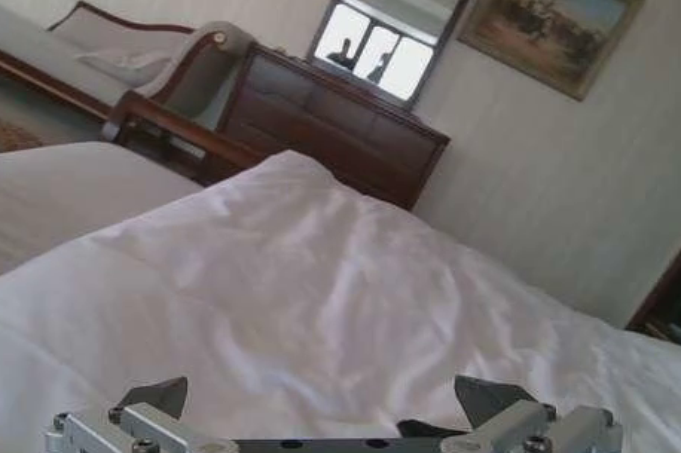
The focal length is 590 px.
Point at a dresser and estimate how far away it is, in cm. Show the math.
Location: (286, 104)
Edge pixels: (234, 85), (429, 174)
Size in pixels = sqrt((429 - 234)^2 + (174 - 85)^2) = 214 px
True size: about 111.4 cm
Distance = focal length * true size / size in pixels = 590 * 111.4 / 214 = 307.1 cm
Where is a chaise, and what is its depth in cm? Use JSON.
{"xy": [98, 57], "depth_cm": 293.0}
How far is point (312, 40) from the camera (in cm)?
337.3
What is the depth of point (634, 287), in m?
3.481
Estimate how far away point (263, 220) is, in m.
0.895
